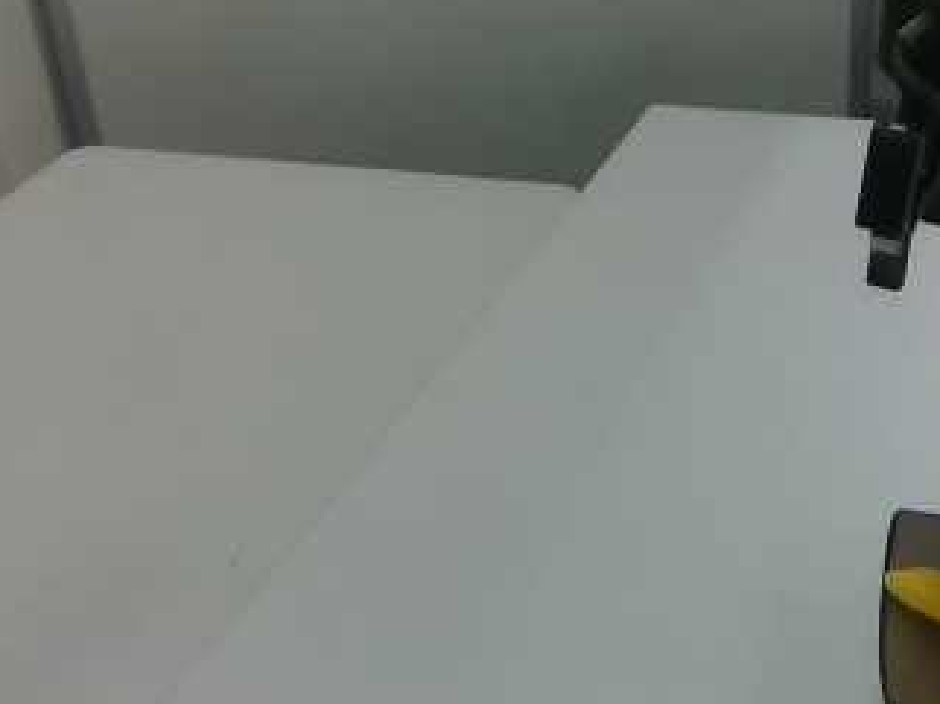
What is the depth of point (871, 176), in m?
0.98
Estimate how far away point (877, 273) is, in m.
1.03
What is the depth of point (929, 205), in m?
1.10
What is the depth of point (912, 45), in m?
0.96
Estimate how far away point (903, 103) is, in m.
0.98
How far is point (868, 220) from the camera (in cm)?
99.2
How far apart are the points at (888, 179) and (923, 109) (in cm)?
4.4
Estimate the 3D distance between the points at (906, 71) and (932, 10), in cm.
3.4
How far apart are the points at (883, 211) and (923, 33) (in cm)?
9.7
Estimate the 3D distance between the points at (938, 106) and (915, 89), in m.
0.02
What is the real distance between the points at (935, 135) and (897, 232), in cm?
6.0
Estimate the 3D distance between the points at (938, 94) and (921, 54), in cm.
2.4
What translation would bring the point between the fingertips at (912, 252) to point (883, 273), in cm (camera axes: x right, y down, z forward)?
-2.6, 2.0, -4.4
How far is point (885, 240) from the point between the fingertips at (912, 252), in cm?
6.5
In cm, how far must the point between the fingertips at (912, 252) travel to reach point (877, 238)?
6.5
